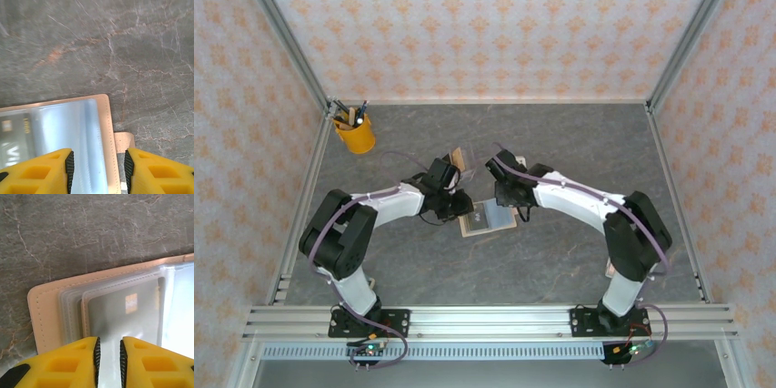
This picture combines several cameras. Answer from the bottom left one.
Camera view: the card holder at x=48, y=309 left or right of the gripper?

Going by the photo, left.

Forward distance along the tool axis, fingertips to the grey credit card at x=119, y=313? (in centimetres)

That'd be 1.3 centimeters.

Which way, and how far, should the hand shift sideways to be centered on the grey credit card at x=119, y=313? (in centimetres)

Estimate: 0.5 centimeters to the right.

